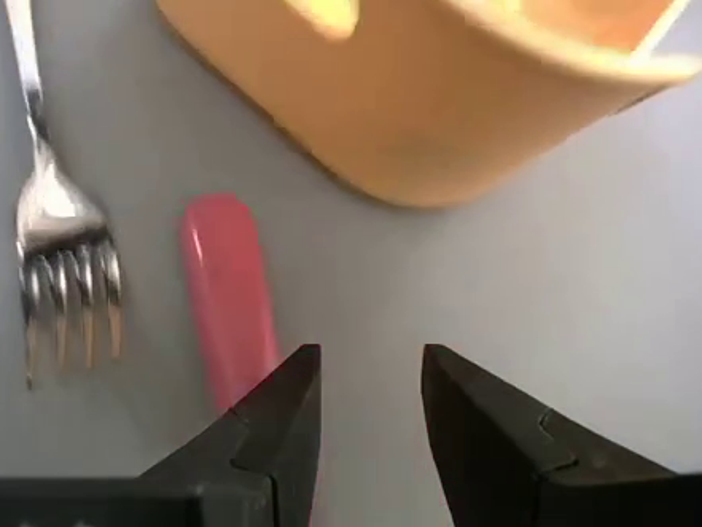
Left or right of the claw is the red handle? Answer: left
how far till the fingertips are even with the red handle
Report lengths in inches. Number only. Answer: 1
